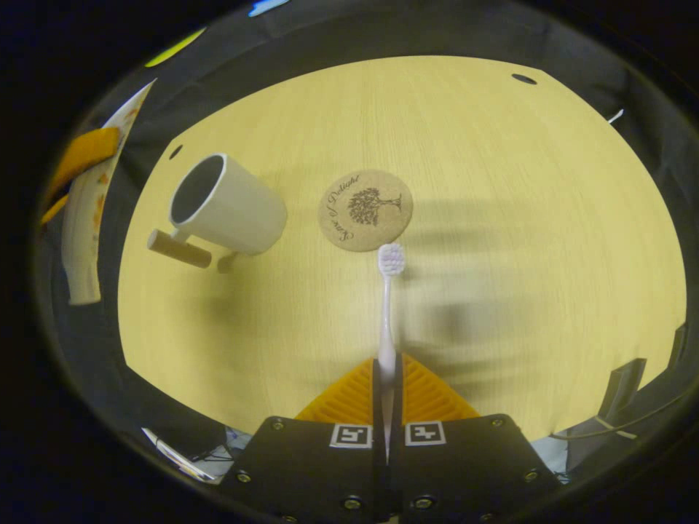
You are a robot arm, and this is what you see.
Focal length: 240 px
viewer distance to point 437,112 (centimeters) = 23.8
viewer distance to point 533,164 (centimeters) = 18.0
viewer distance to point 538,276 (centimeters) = 15.3
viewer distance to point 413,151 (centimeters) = 22.2
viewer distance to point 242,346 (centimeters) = 21.2
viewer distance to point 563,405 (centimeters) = 10.8
